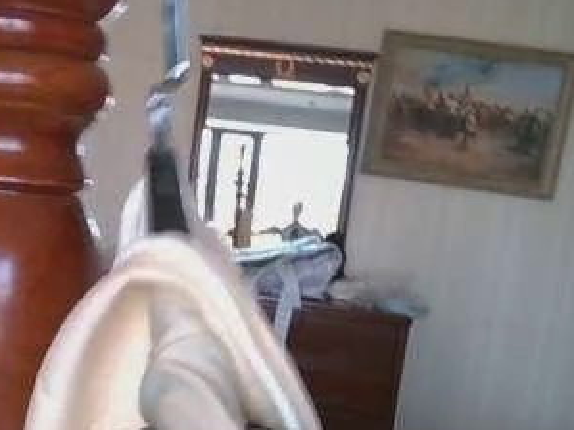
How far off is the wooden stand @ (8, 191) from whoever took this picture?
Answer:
~0.33 metres
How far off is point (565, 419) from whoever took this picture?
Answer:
~3.50 metres
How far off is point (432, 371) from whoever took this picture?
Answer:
~3.46 metres
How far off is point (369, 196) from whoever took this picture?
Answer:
~3.43 metres
